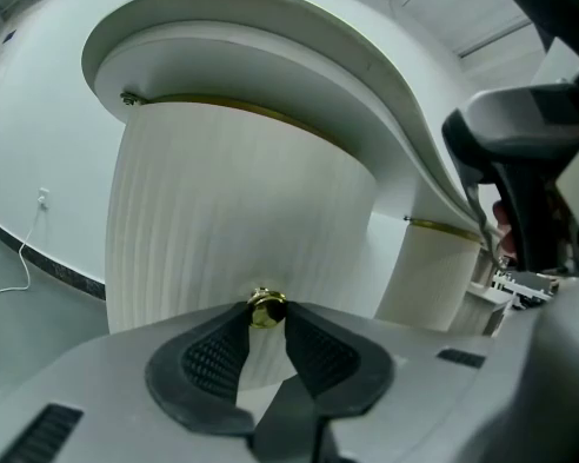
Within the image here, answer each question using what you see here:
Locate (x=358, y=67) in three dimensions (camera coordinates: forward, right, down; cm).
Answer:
(8.0, 4.5, -9.7)

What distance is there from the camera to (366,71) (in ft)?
0.27

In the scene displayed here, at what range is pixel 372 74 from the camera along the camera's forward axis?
0.08m

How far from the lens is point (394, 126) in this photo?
0.12 m

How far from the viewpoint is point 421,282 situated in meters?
0.52

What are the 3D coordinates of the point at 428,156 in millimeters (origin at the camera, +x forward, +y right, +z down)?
(159, 153, -78)

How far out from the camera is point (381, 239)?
0.91 m

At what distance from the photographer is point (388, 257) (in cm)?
94.2

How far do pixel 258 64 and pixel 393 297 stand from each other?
2.478 feet

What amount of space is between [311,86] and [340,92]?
19 millimetres

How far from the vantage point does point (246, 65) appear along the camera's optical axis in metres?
0.08

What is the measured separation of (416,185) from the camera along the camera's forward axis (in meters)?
0.24

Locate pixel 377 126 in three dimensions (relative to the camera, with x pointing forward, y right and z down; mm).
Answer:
(121, 71, -81)

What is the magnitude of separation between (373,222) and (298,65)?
35.55 inches

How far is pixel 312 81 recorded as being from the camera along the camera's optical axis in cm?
8.9
